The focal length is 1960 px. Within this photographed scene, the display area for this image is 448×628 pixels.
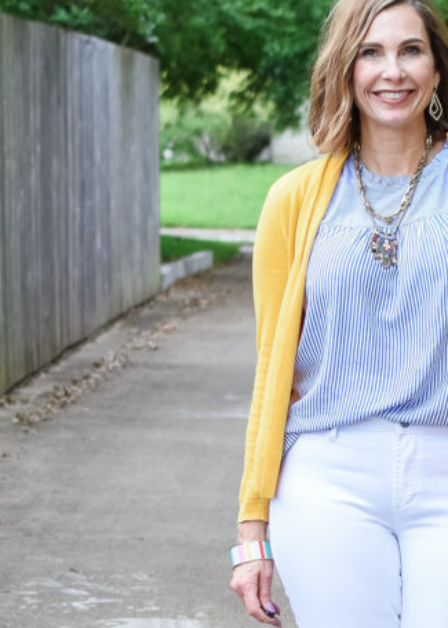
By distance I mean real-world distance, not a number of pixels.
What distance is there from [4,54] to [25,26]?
82 centimetres

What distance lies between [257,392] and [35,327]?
9.64 m

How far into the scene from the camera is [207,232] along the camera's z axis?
31575mm

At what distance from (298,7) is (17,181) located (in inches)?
519

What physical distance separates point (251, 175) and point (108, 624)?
122 ft

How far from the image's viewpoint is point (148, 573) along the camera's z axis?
283 inches

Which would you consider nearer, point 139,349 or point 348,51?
point 348,51

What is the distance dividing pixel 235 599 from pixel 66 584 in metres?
0.62

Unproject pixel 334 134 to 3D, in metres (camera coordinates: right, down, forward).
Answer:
(0.20, -0.32, 3.56)

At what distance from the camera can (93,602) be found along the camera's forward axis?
6.75 meters

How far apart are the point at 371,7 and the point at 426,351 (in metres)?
0.63

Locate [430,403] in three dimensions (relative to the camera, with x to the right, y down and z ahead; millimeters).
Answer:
(358, 155, 3383)

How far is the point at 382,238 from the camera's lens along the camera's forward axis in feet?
11.3

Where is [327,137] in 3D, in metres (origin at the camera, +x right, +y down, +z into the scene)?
(0.19, -0.32, 3.57)

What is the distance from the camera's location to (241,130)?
4637 cm

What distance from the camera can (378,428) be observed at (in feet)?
11.2

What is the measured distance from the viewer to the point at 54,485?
354 inches

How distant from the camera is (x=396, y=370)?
11.2ft

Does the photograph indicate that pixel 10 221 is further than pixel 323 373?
Yes

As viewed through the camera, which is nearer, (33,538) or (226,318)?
(33,538)

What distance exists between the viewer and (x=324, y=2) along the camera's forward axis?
2515cm

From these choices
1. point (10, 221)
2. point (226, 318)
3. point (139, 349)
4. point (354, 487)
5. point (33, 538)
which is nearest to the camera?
point (354, 487)

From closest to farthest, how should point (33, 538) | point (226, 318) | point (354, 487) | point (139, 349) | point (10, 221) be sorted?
point (354, 487)
point (33, 538)
point (10, 221)
point (139, 349)
point (226, 318)
